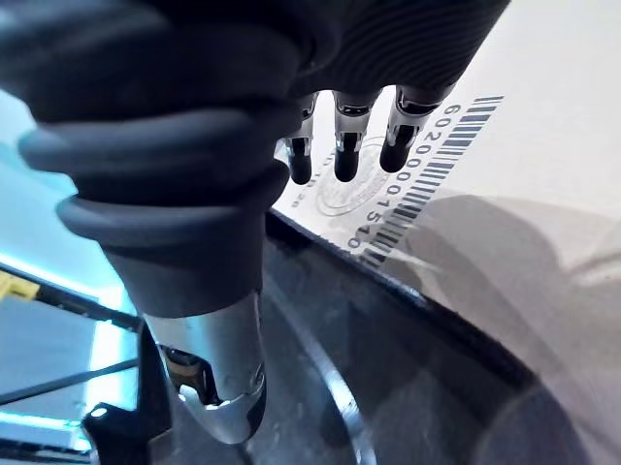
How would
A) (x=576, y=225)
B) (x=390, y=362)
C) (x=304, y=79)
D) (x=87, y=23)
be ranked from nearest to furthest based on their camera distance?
(x=87, y=23), (x=304, y=79), (x=576, y=225), (x=390, y=362)

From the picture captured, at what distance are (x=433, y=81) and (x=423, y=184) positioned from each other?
0.263 feet

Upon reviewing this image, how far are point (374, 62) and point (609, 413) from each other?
106mm

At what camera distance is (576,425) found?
0.079 m

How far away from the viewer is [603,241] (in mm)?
90

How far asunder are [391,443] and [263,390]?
8.6 centimetres

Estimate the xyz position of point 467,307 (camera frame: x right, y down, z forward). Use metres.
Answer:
(0.061, 0.024, 0.111)

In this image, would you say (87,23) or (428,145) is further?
(428,145)

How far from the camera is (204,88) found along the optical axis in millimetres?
42

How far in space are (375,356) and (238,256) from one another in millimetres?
112

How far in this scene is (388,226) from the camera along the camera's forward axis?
157 mm

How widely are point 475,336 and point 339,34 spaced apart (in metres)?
0.106

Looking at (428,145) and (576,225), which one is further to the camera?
(428,145)

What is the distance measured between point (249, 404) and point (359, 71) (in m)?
0.091

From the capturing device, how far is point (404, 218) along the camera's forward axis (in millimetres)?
152

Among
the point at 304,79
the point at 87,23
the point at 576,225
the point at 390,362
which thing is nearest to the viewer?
the point at 87,23

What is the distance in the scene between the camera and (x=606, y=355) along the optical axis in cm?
7.9

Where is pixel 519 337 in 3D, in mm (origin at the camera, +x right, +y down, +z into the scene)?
(70, 30, 95)

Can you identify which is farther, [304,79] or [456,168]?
[456,168]

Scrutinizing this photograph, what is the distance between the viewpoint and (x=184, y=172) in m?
0.047

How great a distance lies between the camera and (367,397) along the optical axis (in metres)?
0.143

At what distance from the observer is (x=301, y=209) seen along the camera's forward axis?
0.225 metres

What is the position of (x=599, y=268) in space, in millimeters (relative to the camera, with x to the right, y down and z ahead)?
(88, 7, 88)
